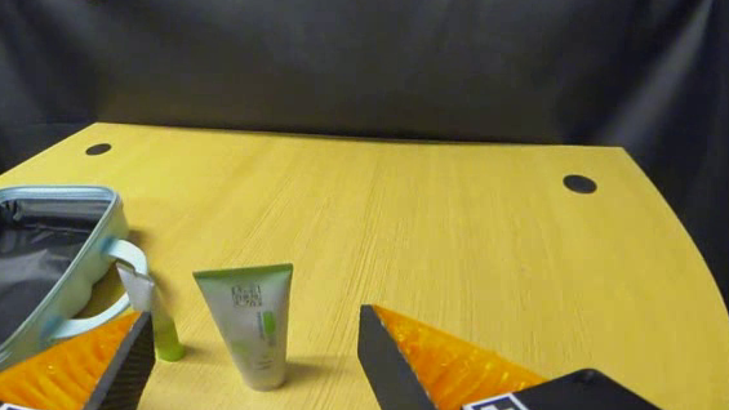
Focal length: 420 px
Is the distance from the camera to point (x=578, y=74) smaller than the distance from the camera to point (x=81, y=236)?
No

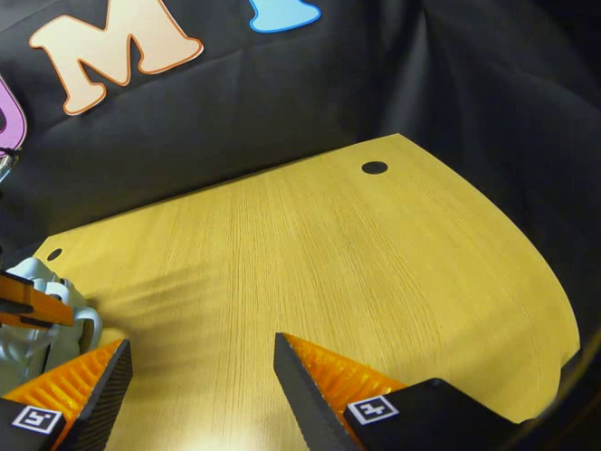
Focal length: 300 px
Is the distance from the camera to point (x=290, y=222) smaller than the distance from the camera to point (x=159, y=431)?
No

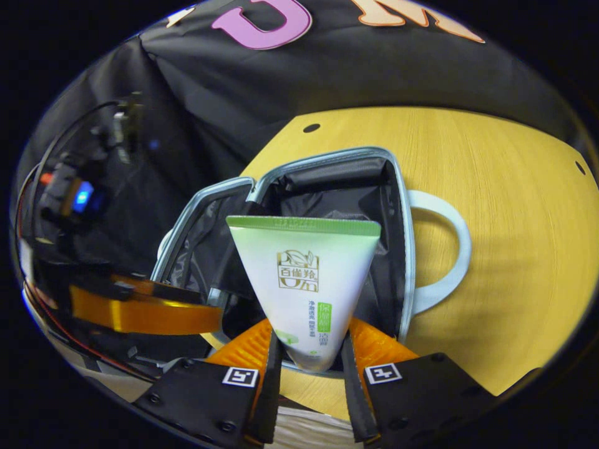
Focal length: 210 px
Is the distance from the camera to point (x=314, y=274) smaller than the distance from the camera to point (x=370, y=300)?
Yes

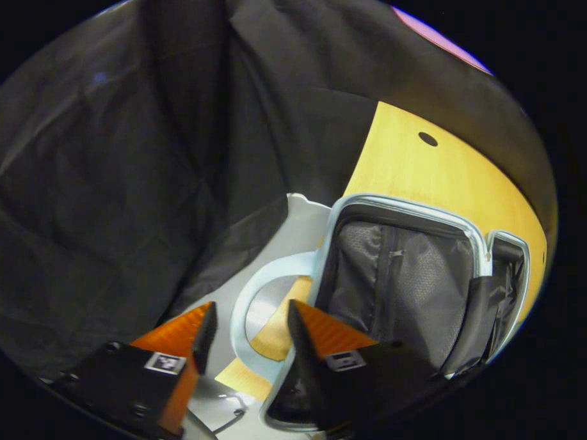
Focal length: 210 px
Is the distance from the camera to point (x=123, y=245) smaller than the distance from the camera to point (x=161, y=353)?
No

